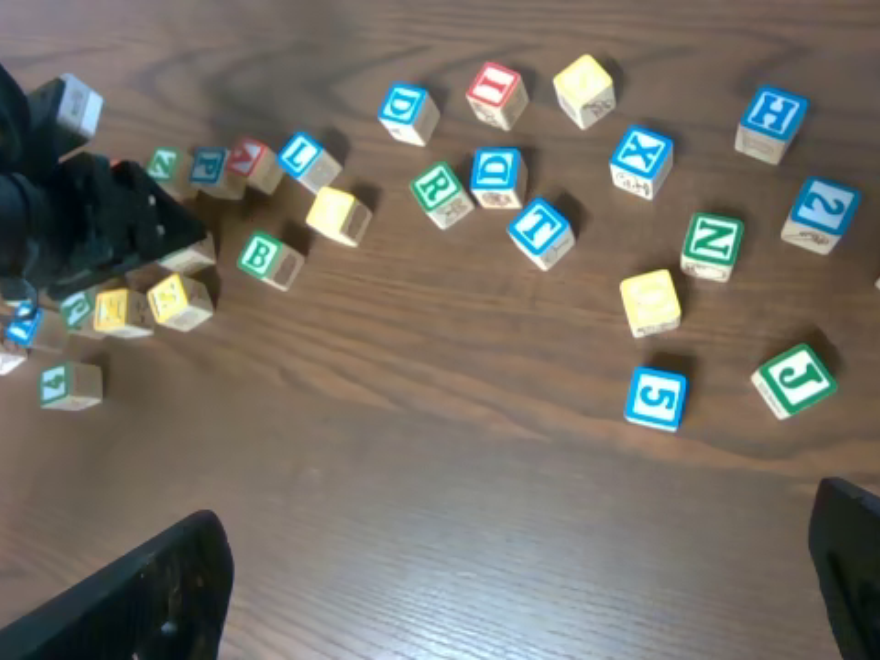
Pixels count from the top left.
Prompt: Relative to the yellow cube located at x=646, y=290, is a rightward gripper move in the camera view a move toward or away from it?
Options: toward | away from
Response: toward

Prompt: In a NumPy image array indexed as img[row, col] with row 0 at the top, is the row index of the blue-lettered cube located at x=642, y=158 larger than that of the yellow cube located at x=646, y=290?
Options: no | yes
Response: no

